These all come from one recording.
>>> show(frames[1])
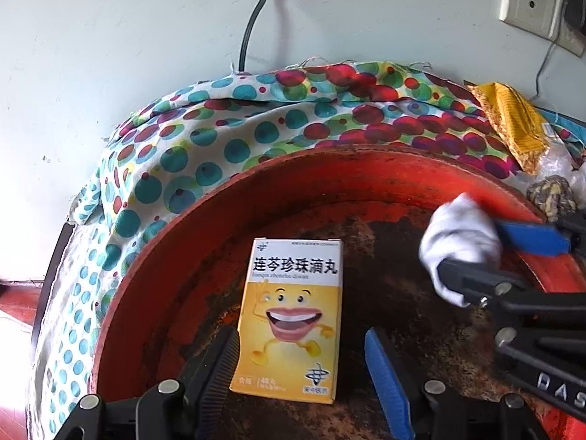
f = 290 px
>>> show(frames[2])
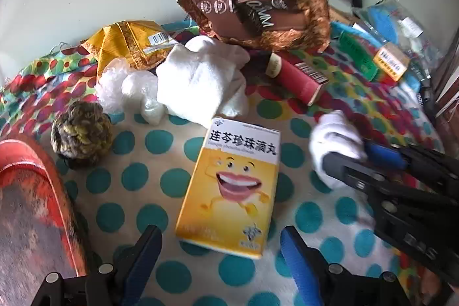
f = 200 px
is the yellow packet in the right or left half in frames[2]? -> left
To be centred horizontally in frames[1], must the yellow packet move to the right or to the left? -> left
